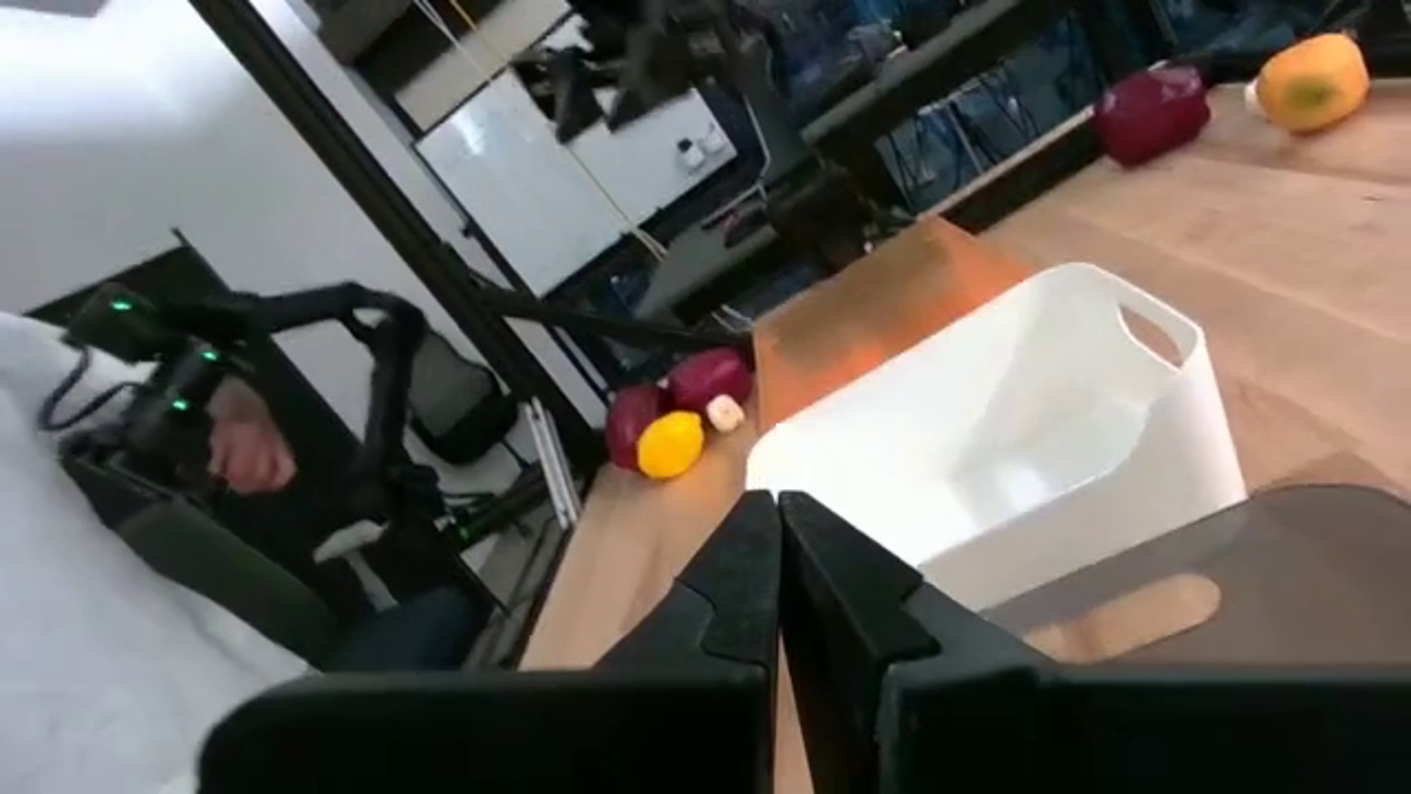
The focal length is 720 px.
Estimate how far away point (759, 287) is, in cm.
108.5
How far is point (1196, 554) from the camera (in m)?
0.272
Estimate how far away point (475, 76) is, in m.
3.441
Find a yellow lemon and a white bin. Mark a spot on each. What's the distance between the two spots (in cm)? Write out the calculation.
Yellow lemon: at (673, 437), depth: about 66.9 cm
White bin: at (1026, 448), depth: about 39.0 cm
Difference in the image plane: about 21.1 cm
Depth difference = 66.9 - 39.0 = 27.9 cm
Distance = sqrt(difference in the image plane^2 + depth difference^2) = sqrt(21.1^2 + 27.9^2) = 35.0 cm
